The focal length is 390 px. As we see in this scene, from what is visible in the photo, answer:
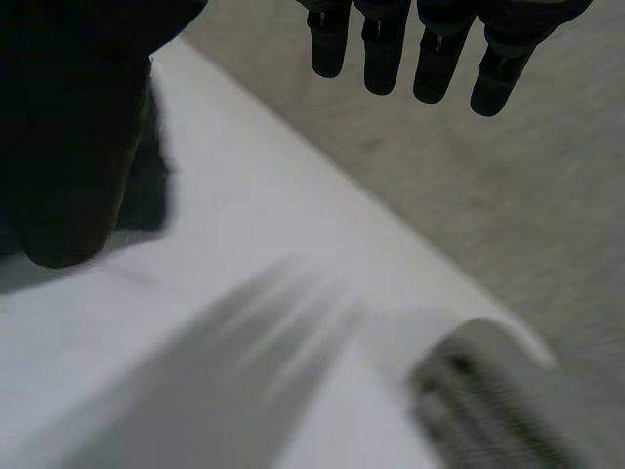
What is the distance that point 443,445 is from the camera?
272 millimetres

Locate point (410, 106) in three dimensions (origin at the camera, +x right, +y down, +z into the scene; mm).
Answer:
(167, -205, 633)

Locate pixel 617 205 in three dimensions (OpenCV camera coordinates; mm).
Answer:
(444, -37, 549)

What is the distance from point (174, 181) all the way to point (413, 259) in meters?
0.362

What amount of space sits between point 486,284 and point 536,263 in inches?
3.29

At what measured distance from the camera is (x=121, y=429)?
0.180 metres

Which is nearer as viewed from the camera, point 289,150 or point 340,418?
point 340,418

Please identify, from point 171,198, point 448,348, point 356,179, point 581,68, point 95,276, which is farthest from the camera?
point 356,179

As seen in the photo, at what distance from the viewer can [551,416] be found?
0.822 ft

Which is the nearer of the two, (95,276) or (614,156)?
(95,276)

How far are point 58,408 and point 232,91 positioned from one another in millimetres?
622

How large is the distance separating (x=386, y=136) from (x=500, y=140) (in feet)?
0.587

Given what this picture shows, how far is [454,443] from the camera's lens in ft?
0.880

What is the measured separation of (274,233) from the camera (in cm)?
39.5

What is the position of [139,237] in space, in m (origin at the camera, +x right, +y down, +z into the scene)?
(-0.124, 0.005, 0.281)

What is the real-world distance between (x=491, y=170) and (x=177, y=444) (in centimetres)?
58.2

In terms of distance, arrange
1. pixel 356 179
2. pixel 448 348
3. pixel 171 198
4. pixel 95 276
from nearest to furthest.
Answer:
pixel 95 276 < pixel 448 348 < pixel 171 198 < pixel 356 179

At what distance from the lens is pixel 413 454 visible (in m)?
0.272

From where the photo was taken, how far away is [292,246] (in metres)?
0.394

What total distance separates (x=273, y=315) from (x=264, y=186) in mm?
203

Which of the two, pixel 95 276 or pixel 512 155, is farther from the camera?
pixel 512 155

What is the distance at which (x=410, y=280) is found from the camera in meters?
0.502

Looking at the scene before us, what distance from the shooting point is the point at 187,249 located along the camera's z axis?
300 mm
